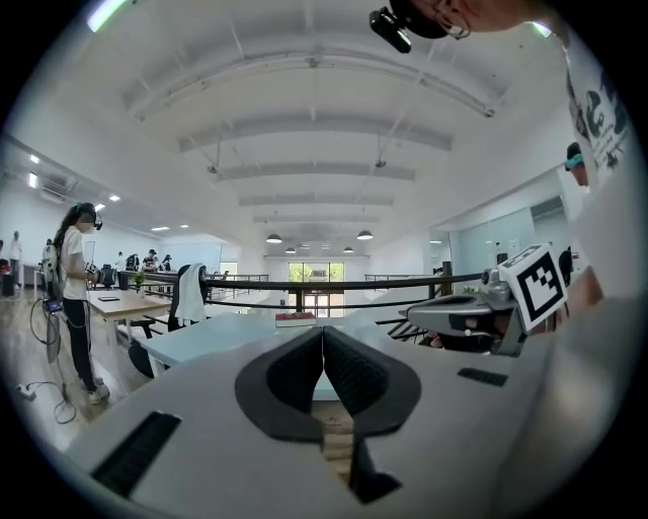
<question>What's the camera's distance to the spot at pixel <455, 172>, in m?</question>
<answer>Approx. 2.695 m</answer>
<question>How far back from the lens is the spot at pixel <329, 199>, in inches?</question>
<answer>Approx. 206.5 in</answer>
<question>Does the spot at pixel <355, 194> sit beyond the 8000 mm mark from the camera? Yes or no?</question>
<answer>No</answer>
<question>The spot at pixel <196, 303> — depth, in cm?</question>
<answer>Approx. 108.8 cm</answer>
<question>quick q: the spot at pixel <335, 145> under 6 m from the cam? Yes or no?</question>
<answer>Yes</answer>
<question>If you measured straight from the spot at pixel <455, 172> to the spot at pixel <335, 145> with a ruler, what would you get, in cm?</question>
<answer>Approx. 291.7 cm</answer>
